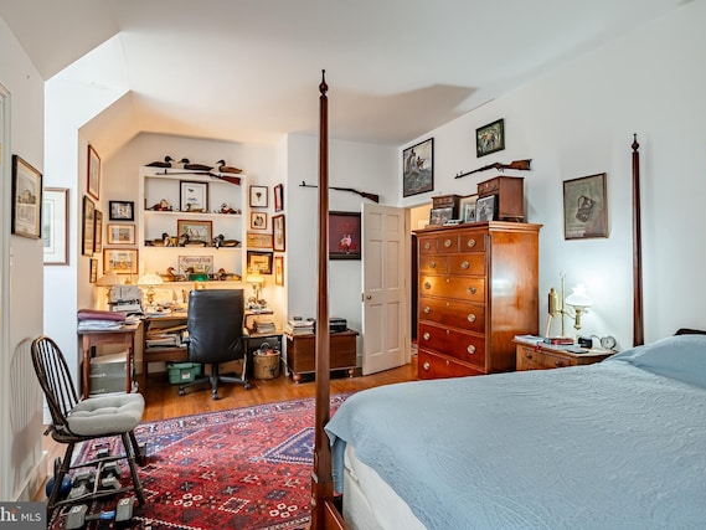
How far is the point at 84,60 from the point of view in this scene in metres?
3.22

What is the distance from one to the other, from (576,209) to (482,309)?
38.5 inches

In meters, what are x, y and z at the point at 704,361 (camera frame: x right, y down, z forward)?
(1.60, 0.44, 1.91)

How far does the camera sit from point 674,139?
8.02 ft

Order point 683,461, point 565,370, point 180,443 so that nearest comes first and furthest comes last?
point 683,461
point 565,370
point 180,443

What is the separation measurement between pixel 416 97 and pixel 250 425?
3.06 meters

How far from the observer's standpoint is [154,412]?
3.58m

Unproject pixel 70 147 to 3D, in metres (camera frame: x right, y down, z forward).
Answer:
(-2.23, -0.93, 3.37)

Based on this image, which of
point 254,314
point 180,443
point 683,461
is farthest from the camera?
point 254,314

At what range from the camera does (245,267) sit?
4.97m

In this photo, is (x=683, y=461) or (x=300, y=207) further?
(x=300, y=207)

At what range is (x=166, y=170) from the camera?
4710 mm

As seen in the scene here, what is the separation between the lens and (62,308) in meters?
3.45

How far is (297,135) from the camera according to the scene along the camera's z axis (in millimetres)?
4851

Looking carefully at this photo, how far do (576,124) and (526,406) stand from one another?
234 cm

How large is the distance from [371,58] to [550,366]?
2.45m

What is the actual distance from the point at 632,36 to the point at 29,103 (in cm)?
354

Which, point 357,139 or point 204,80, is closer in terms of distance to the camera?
point 204,80

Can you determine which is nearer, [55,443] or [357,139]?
[55,443]

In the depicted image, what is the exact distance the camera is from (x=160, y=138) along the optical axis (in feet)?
15.9

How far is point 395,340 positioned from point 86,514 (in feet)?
11.4

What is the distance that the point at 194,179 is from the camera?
4.92 m

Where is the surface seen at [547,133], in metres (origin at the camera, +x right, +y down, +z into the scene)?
(1.51, -1.02, 3.26)
